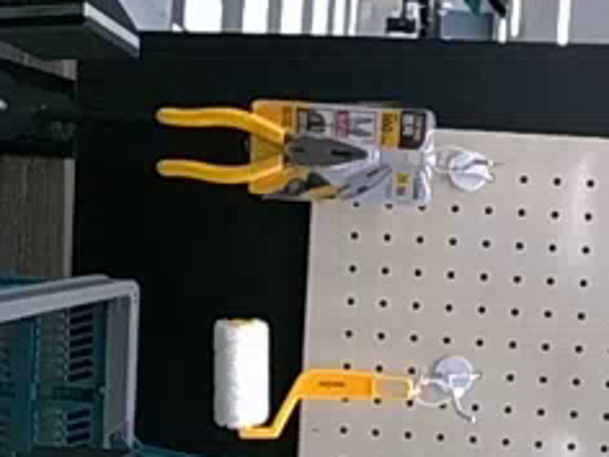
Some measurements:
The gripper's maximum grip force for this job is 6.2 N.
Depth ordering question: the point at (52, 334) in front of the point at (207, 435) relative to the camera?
Yes.
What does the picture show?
Yellow-handled pliers in packaging and a small paint roller hang from hooks on a pegboard, seen sideways.
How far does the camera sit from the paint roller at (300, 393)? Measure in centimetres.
45.3 cm.
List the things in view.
Packaged pliers, paint roller, pegboard, white hooks, teal and grey crate
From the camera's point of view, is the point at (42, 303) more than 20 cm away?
Yes.
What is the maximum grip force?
The maximum grip force is 6.2 N.
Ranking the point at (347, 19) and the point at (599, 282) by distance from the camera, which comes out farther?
The point at (347, 19).
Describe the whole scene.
The view is turned sideways, with a pale pegboard on the right against a black surface. Packaged pliers with yellow handles and a paint roller with a yellow handle are attached to white hooks on the board. Part of a teal and grey crate shows at the lower left, and bright strips of light run along the top.
